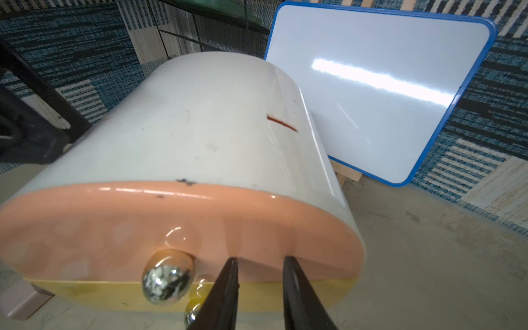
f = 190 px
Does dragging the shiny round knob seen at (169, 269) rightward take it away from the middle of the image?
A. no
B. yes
A
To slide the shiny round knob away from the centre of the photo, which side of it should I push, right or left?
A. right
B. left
A
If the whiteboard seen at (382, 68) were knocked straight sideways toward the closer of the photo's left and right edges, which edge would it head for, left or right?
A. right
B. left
A
